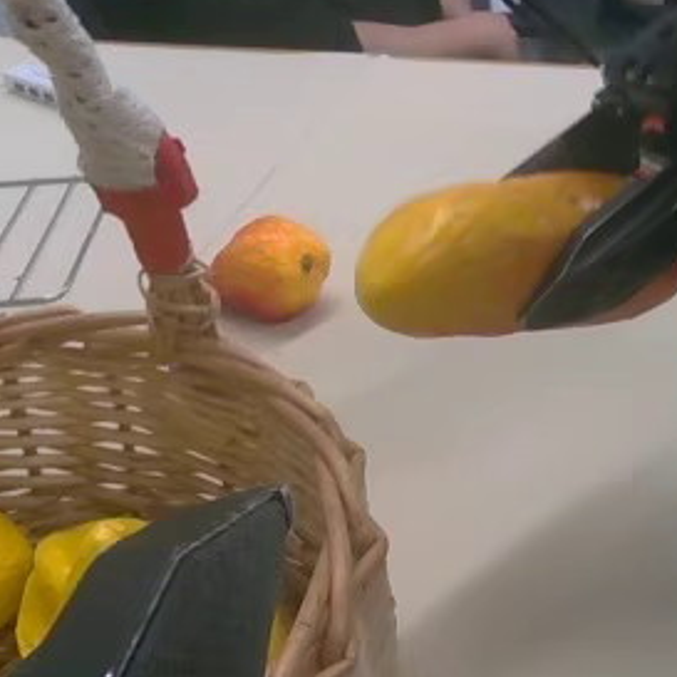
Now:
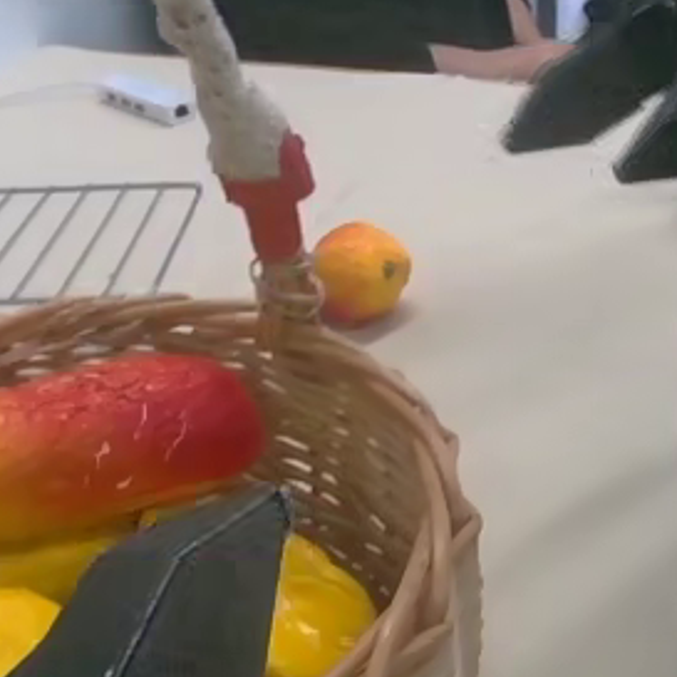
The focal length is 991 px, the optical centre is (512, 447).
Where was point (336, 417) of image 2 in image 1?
[242, 431]
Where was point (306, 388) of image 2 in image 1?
[208, 401]
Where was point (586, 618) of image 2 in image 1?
[516, 623]
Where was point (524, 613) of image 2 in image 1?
[452, 621]
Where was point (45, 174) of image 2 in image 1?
out of view
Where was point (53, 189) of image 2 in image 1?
out of view
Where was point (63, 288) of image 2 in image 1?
out of view
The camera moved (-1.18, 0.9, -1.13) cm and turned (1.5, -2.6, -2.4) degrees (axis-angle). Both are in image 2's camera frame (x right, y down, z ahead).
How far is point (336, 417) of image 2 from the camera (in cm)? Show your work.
In image 1: (242, 431)
Lens distortion: small
With the camera's turn undone = (242, 431) rotated by (-1.5, 2.6, 2.4) degrees = (290, 447)
Parallax in x = 290 - 336 = -46 px
Pixels from centre = 290 - 512 = -222 px
Depth = (focal length * move right - pixels from centre * move ahead) / parallax = (991 * (-1.18) - (-222) * (-1.13)) / (-46) = (-1169.38 - 250.86) / (-46) = -1420.24 / (-46) = 30.9 cm
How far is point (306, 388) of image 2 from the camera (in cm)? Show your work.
In image 1: (208, 401)
Lens distortion: small
With the camera's turn undone = (208, 401) rotated by (-1.5, 2.6, 2.4) degrees = (258, 416)
Parallax in x = 258 - 306 = -48 px
Pixels from centre = 258 - 512 = -254 px
Depth = (focal length * move right - pixels from centre * move ahead) / parallax = (991 * (-1.18) - (-254) * (-1.13)) / (-48) = (-1169.38 - 287.02) / (-48) = -1456.4 / (-48) = 30.3 cm
